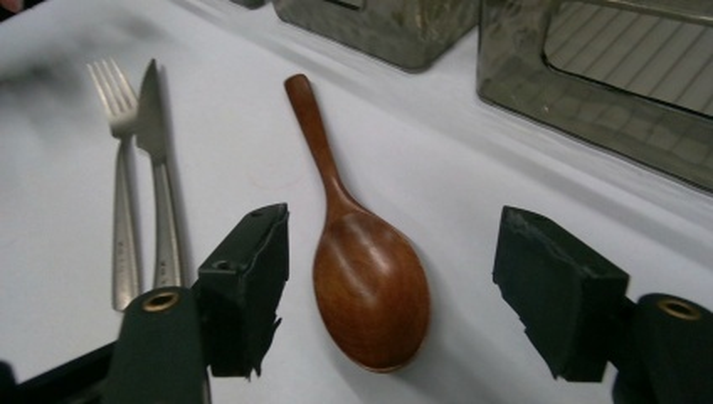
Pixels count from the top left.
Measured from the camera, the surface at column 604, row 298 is 6.6 centimetres away.
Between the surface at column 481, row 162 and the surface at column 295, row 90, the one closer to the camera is the surface at column 481, row 162.
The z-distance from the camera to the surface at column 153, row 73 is 27.5 centimetres.
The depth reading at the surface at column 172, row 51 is 30.1 centimetres.
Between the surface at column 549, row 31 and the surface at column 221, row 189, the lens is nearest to the surface at column 549, row 31.
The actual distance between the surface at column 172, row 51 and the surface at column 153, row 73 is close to 3.8 centimetres.
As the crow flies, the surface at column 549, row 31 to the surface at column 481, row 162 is 5.7 centimetres.
